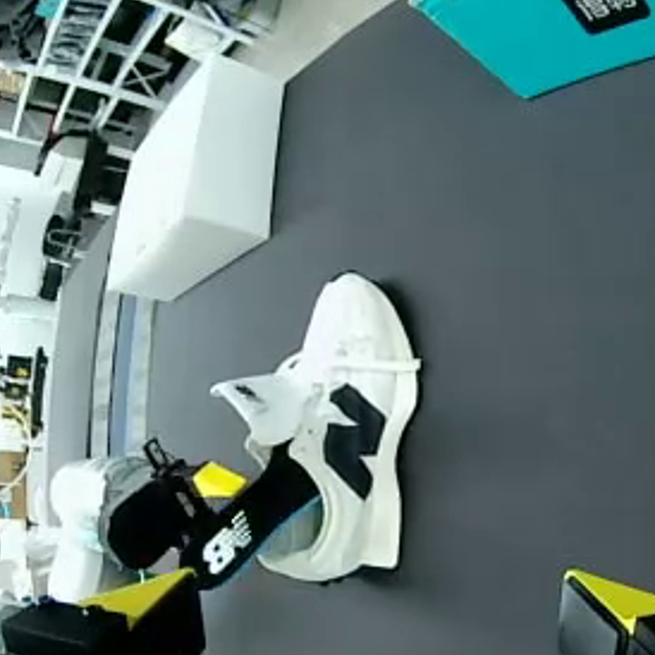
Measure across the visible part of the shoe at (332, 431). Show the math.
Physical size ≈ 15.1 cm
Endpoints: (251, 454), (415, 408)
Apparent size = √((415 − 251)² + (454 − 408)²) = 170 px
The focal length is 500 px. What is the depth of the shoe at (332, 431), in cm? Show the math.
Distance from the camera = focal length × physical size ÷ apparent size = 500 × 15.1 ÷ 170 = 44.4 cm
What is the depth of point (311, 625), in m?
0.55
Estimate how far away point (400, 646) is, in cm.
44.8
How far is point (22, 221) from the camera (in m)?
3.72
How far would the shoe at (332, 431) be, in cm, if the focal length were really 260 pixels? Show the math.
Distance from the camera = focal length × physical size ÷ apparent size = 260 × 15.1 ÷ 170 = 23.1 cm
